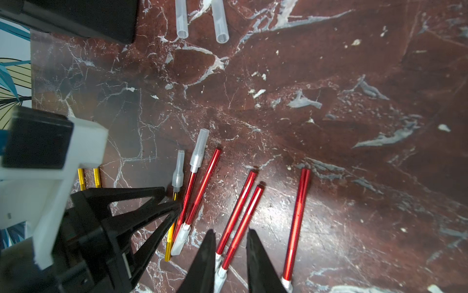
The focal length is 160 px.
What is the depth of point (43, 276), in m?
0.110
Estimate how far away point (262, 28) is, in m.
0.151
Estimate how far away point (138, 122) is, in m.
0.238
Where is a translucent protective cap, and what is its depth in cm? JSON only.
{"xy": [178, 176], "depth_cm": 19.5}
